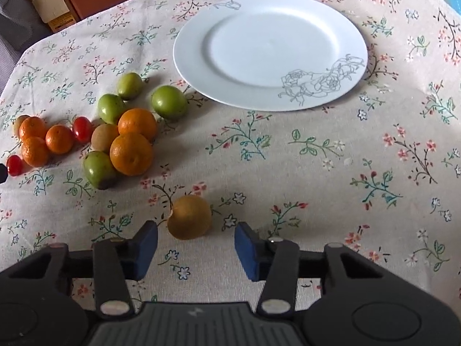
Operator: Looking at this photo, what's the depth of the white plate at (264,51) in meters? Format: JSON
Robot: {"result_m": 0.259}
Operator: width of the brown round fruit at (189,222) in meters? Format: JSON
Robot: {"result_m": 0.027}
Operator: Along the viewing direction, how far away is the brown round fruit at (189,222) in meters? Format: JSON
Robot: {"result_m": 0.166}
